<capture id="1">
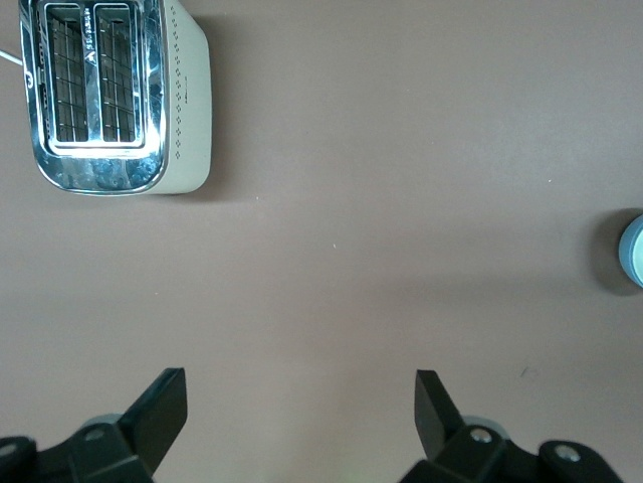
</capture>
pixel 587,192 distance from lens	0.583 m
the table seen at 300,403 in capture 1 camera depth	0.639 m
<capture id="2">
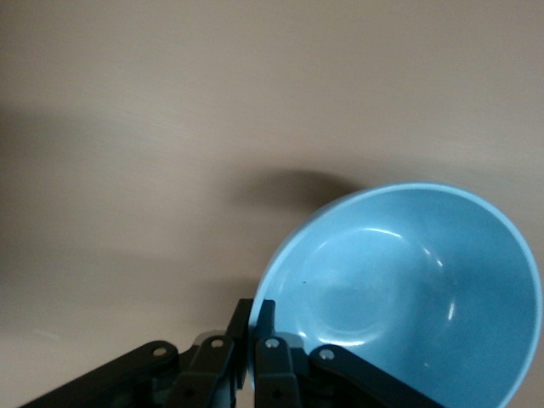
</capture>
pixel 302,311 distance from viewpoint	0.182 m
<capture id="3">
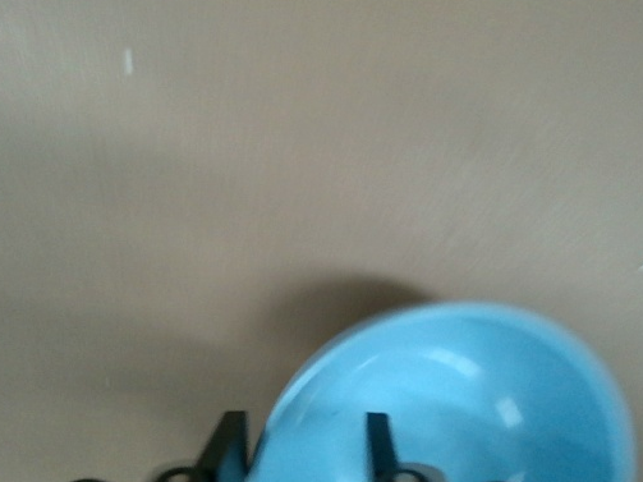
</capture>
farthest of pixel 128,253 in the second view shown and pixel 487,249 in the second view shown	pixel 128,253 in the second view shown
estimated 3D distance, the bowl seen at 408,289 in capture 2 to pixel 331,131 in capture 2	0.099 m
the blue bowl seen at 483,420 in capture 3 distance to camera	0.182 m
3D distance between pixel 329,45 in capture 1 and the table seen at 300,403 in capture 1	0.558 m
